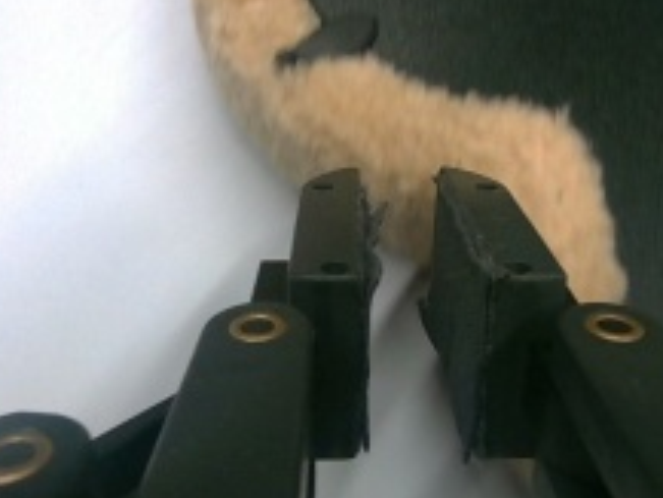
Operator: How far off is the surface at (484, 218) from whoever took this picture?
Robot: 9.0 cm
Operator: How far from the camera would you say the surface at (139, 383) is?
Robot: 12.1 cm
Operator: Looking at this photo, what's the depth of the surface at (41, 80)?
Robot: 15.1 cm
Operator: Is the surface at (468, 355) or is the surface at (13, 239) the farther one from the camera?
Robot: The surface at (13, 239)
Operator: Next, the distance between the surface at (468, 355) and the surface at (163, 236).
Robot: 7.2 cm
